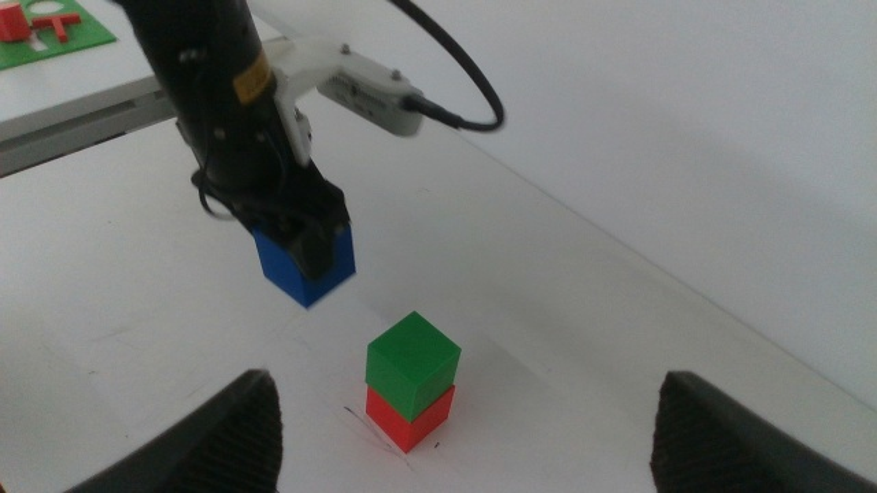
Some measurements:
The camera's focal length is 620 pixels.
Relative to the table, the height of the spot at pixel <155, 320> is 0.0 centimetres.
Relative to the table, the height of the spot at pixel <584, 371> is 0.0 centimetres.
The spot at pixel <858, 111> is 24.6 centimetres above the table.
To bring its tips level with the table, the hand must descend 36.6 centimetres.
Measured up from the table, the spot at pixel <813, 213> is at 14.7 centimetres.
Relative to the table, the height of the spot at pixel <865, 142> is 22.6 centimetres.
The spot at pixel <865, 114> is 24.6 centimetres above the table.
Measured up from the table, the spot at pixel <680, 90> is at 19.4 centimetres.
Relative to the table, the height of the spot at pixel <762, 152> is 17.6 centimetres.
